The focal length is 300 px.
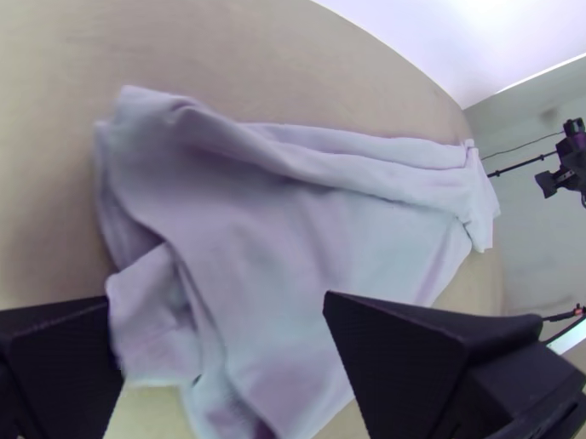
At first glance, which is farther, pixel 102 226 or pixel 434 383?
pixel 102 226

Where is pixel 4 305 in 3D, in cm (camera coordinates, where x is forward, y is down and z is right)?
(6.5, 3.2, -10.3)

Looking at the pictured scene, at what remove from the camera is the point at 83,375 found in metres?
0.051

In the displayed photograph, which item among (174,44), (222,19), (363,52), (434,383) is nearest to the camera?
(434,383)

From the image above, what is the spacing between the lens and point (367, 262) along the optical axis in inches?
7.40

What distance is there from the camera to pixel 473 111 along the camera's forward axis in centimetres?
98.8

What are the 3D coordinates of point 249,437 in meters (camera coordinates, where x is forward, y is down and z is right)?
(0.111, 0.105, -0.015)

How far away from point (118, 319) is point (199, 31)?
0.170 meters

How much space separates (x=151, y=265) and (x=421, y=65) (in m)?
0.644

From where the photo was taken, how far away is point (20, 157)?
77mm

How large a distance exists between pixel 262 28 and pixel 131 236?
0.187 meters

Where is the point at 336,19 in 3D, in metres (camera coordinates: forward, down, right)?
(0.292, -0.239, 0.063)

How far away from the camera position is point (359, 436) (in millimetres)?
176

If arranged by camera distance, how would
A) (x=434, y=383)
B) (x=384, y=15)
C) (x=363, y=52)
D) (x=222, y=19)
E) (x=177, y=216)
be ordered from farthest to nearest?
(x=384, y=15) → (x=363, y=52) → (x=222, y=19) → (x=177, y=216) → (x=434, y=383)

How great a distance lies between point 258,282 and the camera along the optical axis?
0.131m

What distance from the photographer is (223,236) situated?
124 millimetres

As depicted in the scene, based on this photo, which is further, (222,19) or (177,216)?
(222,19)

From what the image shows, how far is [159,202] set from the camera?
0.109m

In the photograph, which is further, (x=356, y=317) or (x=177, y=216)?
(x=177, y=216)

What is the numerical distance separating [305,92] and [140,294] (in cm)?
17.9

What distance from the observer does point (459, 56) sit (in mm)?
521

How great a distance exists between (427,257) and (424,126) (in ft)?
0.765

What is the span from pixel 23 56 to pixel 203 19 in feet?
0.384
